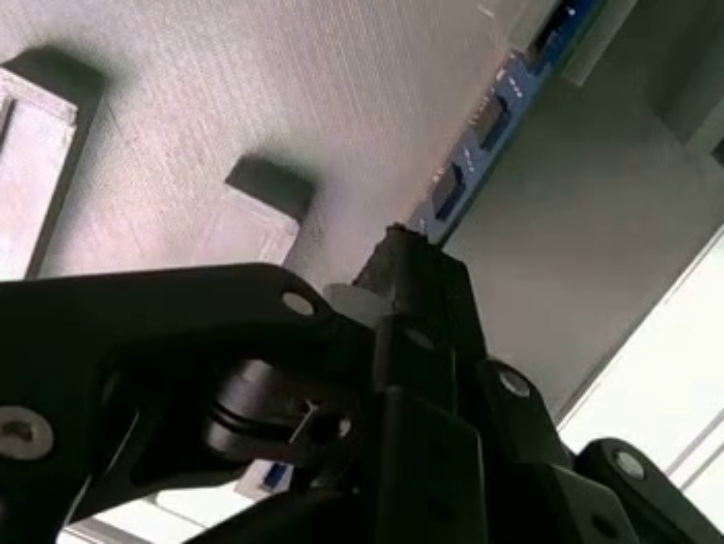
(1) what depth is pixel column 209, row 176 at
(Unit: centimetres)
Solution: 17.3
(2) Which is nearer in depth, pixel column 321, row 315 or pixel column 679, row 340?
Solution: pixel column 321, row 315
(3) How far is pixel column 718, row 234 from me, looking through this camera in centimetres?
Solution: 17.5
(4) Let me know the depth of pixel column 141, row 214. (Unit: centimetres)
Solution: 17.8
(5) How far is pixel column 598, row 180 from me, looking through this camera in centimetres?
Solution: 16.8
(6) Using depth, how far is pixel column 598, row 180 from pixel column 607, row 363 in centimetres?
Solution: 4.7
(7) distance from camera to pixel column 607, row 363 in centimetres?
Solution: 19.1
